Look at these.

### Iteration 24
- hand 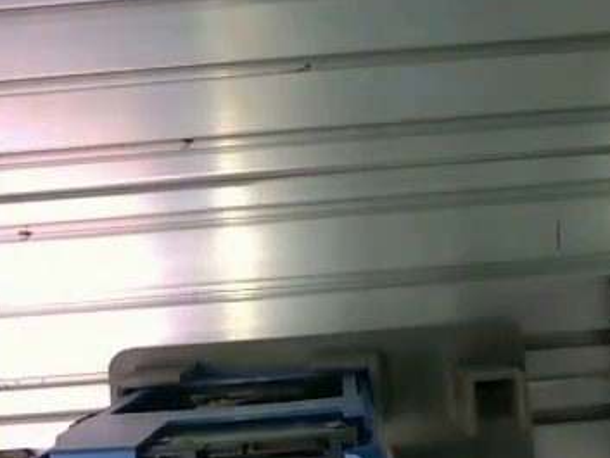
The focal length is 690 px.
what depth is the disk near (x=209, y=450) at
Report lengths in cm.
21.4

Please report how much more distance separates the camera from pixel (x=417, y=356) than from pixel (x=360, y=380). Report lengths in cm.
4.9

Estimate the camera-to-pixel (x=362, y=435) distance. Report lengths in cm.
22.1


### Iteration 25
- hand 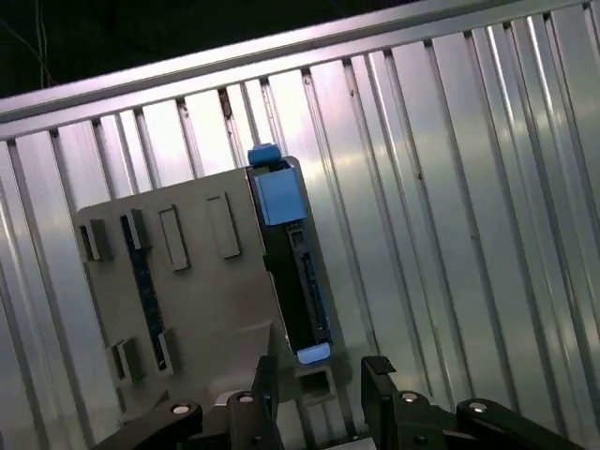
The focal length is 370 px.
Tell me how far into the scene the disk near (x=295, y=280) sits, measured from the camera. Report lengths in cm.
19.3

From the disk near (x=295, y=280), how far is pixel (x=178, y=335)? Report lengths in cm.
19.4

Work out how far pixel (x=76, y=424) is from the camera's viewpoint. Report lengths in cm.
34.4


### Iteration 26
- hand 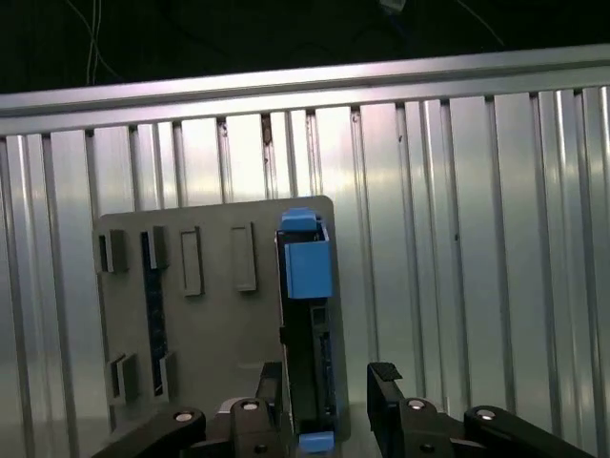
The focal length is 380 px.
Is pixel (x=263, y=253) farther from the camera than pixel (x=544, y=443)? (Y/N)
Y

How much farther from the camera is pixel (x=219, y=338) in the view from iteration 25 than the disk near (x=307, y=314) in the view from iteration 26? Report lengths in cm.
15.7


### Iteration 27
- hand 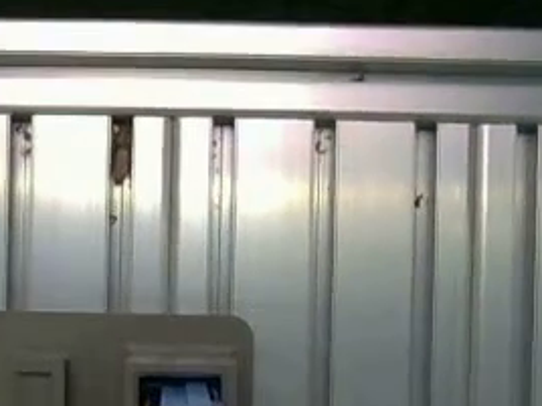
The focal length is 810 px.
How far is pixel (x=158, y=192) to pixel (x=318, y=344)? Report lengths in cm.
8.8

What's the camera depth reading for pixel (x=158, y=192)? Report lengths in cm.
31.8

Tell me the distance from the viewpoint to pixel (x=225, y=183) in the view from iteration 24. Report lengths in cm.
37.7

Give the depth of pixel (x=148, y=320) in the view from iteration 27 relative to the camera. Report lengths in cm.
30.5

